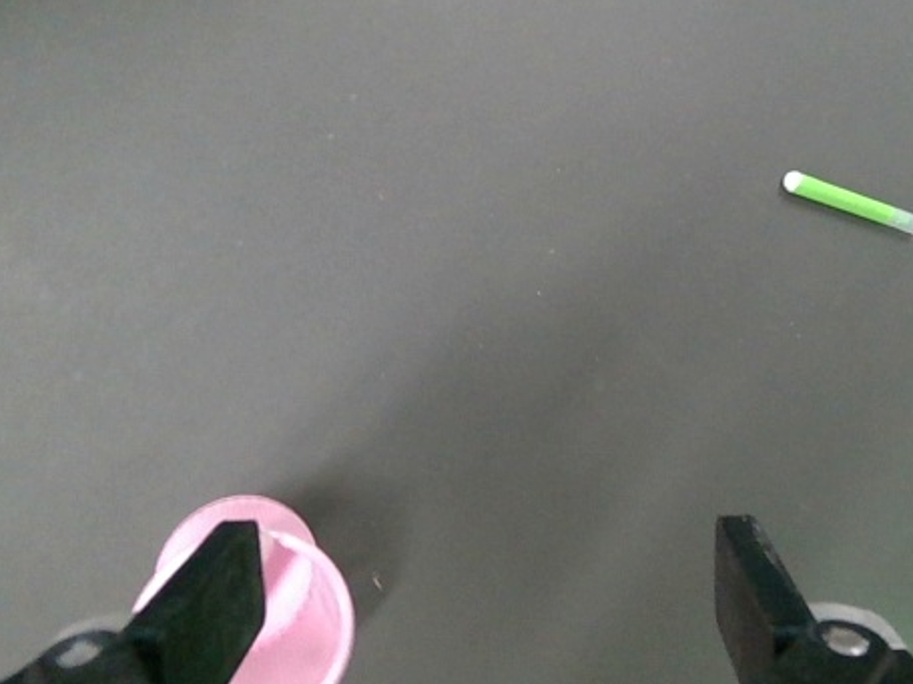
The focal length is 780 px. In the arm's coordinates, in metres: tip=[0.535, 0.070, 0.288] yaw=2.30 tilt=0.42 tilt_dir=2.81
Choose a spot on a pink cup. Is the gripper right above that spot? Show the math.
Pink cup: at (295, 664)
Where the gripper would land: (333, 442)
Gap right in the image ≈ -0.023 m
Gap up in the image ≈ -0.095 m
Image right, in the arm's axes = (cos(yaw), sin(yaw)) = (cos(2.30), sin(2.30)) = (-0.666, 0.746)
Image up, in the arm's axes = (-sin(yaw), cos(yaw)) = (-0.746, -0.666)
Move = gap right × image right + gap up × image up = -0.023 × (-0.666, 0.746) + (-0.095) × (-0.746, -0.666) = (0.086, 0.046) m
New position = tip + move = (0.535, 0.070) + (0.086, 0.046) = (0.621, 0.116) m
Length of the move = √(0.086² + 0.046²) = 0.098 m
Lined up (within 0.02 m)? 0.098 ≥ 0.02, so no
